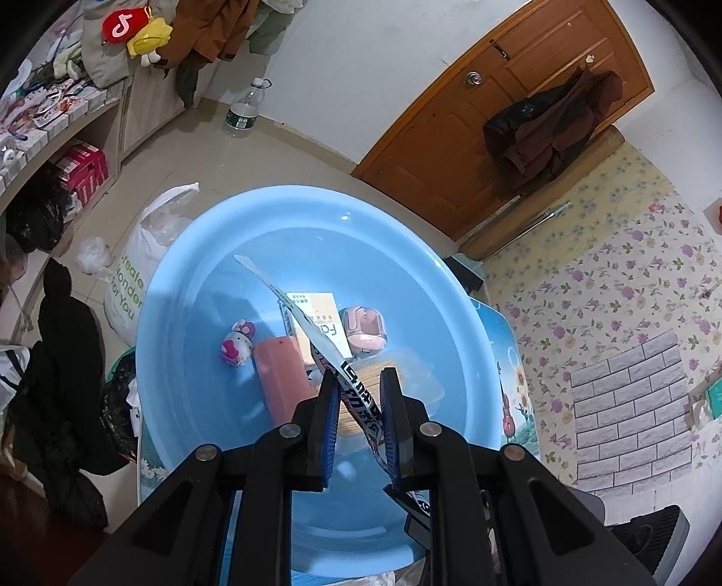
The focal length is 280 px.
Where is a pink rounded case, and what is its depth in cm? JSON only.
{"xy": [363, 331], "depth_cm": 19.9}
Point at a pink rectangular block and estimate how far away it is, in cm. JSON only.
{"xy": [282, 379], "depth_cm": 15.7}
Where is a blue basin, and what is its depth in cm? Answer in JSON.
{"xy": [190, 289], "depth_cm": 13.0}
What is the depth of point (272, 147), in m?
1.259
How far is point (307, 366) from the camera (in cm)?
17.2
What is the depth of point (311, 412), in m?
0.087
